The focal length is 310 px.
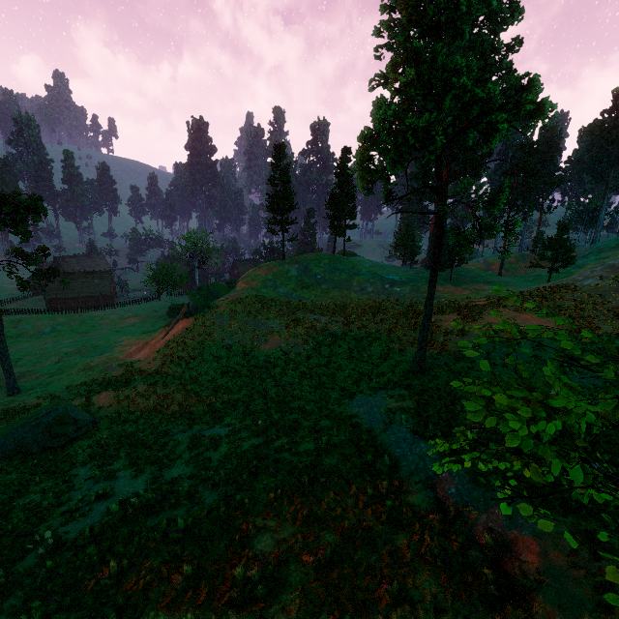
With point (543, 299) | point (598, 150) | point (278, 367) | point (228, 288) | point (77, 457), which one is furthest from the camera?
point (598, 150)

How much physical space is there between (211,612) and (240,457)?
715cm

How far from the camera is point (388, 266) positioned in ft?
182

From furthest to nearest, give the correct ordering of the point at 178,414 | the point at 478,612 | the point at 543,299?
1. the point at 543,299
2. the point at 178,414
3. the point at 478,612

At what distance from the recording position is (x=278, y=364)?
26422 mm

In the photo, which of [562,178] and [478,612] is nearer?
[478,612]

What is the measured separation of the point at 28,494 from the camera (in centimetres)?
1498

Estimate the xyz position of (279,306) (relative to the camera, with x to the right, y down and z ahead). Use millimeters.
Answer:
(-3599, -400, 36562)

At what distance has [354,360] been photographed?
78.3ft

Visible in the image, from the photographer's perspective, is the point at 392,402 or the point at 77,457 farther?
the point at 77,457

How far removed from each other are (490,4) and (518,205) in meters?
52.8

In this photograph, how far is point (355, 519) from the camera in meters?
8.72

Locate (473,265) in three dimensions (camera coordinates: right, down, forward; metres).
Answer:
(35.82, -9.62, 67.62)

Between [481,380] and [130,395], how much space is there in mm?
28414

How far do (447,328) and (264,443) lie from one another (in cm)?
1786

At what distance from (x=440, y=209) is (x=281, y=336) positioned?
19110 mm

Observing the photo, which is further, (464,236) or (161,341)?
(161,341)

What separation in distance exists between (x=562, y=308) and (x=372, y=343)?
17.1m

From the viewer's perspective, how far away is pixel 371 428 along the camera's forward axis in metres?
14.8

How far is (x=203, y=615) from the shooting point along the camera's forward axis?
6.49 meters

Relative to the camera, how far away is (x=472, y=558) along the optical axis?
7.45 m

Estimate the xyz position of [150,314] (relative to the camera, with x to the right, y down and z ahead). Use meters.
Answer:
(-31.66, 1.06, 61.59)

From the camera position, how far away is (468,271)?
4831 centimetres
